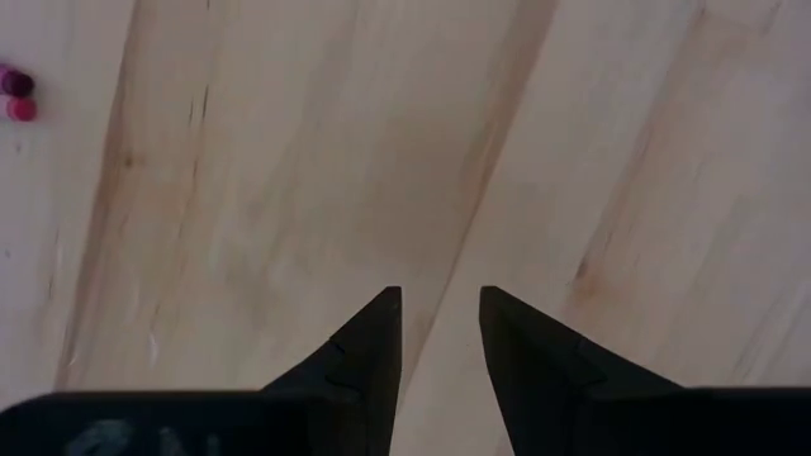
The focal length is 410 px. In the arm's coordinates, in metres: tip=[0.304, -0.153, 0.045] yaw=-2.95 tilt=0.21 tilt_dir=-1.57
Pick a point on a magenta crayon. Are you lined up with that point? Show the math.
Magenta crayon: pixel (20, 107)
Going straight down, the gripper lands at: (429, 262)
Error right in the image: about -0.145 m
Error up in the image: about 0.058 m
Image right, in the arm's axes = (cos(yaw), sin(yaw)) = (cos(-2.95), sin(-2.95)) = (-0.982, -0.190)
Image up, in the arm's axes = (-sin(yaw), cos(yaw)) = (0.190, -0.982)
Move = error right * image right + error up * image up = -0.145 * (-0.982, -0.190) + 0.058 * (0.190, -0.982) = (0.153, -0.029) m
Target = tip + move = (0.304, -0.153) + (0.153, -0.029) = (0.457, -0.182) m
Distance to move = sqrt(0.153^2 + (-0.029)^2) = 0.156 m
Lined up (within 0.02 m)? 0.156 >= 0.02, so no
